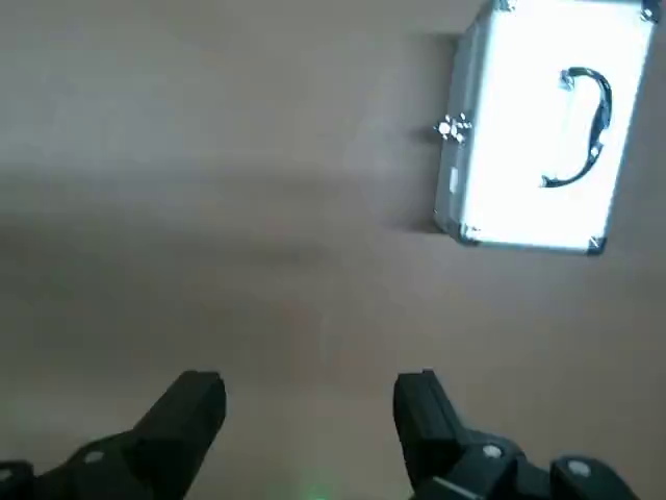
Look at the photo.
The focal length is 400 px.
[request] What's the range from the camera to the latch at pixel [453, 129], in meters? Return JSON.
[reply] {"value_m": 0.464}
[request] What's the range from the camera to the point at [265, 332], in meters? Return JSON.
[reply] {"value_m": 0.638}
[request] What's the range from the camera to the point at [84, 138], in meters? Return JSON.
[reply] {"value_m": 0.593}
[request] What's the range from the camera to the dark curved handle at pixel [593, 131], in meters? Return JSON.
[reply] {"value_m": 0.421}
